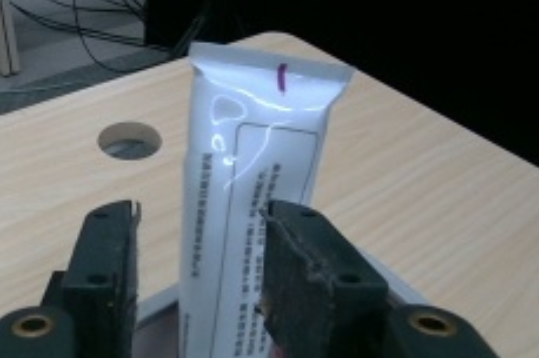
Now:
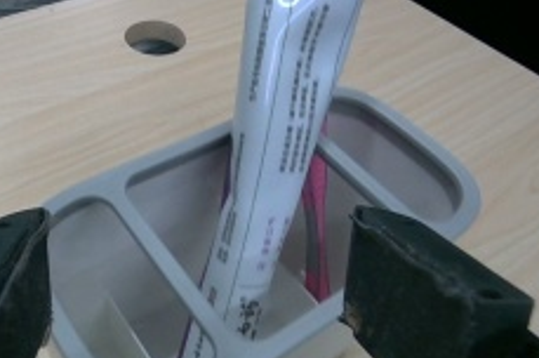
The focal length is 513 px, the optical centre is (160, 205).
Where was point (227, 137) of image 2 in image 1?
[175, 306]
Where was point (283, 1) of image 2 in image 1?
[224, 161]
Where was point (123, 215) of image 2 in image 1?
out of view
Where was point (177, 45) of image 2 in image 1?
[154, 146]
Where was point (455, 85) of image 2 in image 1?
[447, 180]
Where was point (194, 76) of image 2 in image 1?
[169, 182]
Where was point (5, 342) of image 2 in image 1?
on the gripper
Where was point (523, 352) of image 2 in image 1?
on the gripper
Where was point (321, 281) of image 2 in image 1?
out of view
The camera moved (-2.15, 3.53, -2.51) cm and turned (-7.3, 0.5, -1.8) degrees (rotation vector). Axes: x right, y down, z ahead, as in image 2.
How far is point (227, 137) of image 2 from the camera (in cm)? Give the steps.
In image 1: (175, 306)
Lens distortion: small
With the camera's turn undone = (175, 306) rotated by (7.3, -0.5, 1.8) degrees = (168, 240)
Shift in y = 240 - 137 = 103 px
Pixels from centre = 240 - 205 = 35 px
Depth = (focal length * move down - pixels from centre * move ahead) / shift = (513 * 3.53 - 35 * (-2.51)) / 103 = (1810.89 - (-87.85)) / 103 = 1898.74 / 103 = 18.4 cm
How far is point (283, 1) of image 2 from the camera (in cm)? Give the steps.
In image 1: (224, 161)
Lens distortion: small
With the camera's turn undone = (224, 161) rotated by (7.3, -0.5, 1.8) degrees = (223, 96)
Shift in y = 96 - 1 = 95 px
Pixels from centre = 96 - 205 = -109 px
Depth = (focal length * move down - pixels from centre * move ahead) / shift = (513 * 3.53 - (-109) * (-2.51)) / 95 = (1810.89 - 273.59) / 95 = 1537.3 / 95 = 16.2 cm
